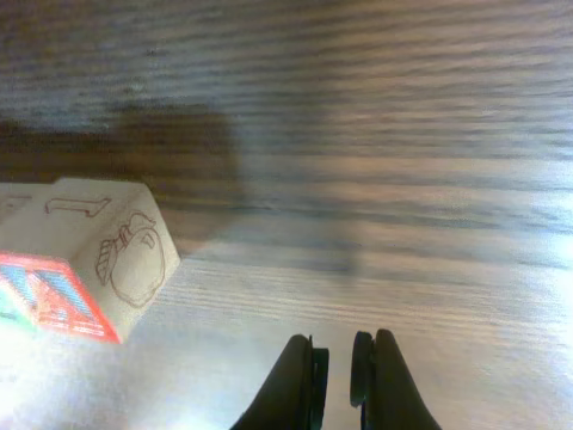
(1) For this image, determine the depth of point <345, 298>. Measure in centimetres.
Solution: It's roughly 11.1 cm from the lens.
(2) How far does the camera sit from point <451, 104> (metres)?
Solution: The camera is 0.068 m from point <451, 104>.
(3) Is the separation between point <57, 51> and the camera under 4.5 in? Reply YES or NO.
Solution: YES
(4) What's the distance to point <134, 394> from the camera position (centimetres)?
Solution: About 21.8 cm from the camera.
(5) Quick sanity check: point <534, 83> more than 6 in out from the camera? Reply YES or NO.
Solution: NO
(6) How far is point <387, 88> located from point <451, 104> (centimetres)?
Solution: Straight line: 1.2 cm.
